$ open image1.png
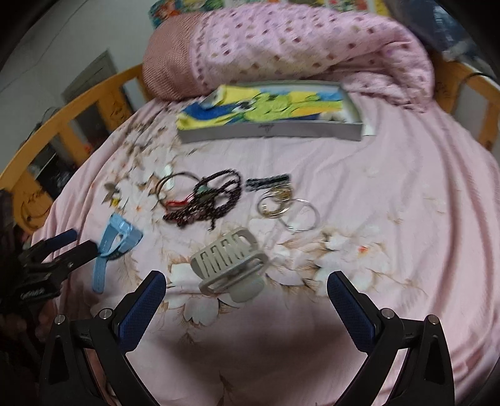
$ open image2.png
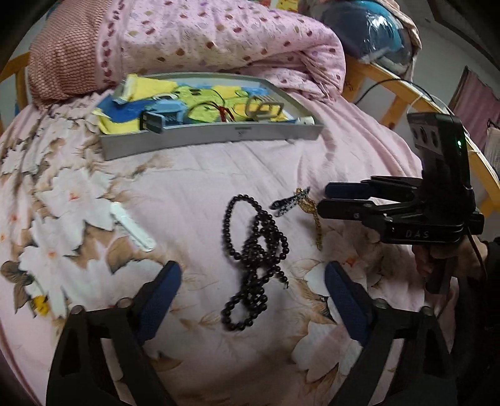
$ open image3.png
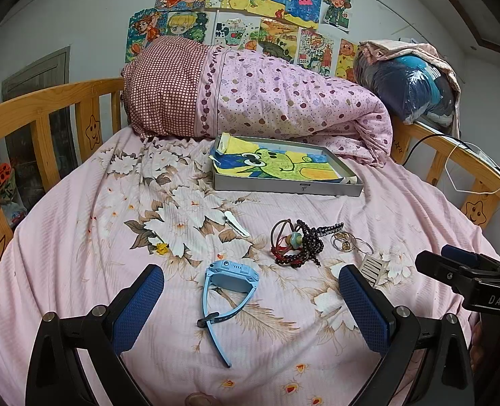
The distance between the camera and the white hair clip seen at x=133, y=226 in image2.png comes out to 13.5cm.
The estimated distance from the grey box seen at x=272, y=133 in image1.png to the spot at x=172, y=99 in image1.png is 46.9cm.
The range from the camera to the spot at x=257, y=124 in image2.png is 23.7cm.
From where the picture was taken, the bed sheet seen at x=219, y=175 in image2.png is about 19.9cm away.
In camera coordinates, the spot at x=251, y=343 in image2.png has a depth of 10.6cm.
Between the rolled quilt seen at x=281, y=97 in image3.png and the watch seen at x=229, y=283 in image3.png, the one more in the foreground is the watch.
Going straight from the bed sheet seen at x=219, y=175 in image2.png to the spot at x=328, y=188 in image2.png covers 12.1cm.
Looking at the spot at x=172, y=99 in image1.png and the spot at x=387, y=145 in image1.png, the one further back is the spot at x=172, y=99 in image1.png.
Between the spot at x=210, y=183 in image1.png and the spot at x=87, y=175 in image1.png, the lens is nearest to the spot at x=210, y=183 in image1.png.
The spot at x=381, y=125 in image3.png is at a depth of 58.0cm.
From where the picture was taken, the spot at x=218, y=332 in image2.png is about 10.6cm away.
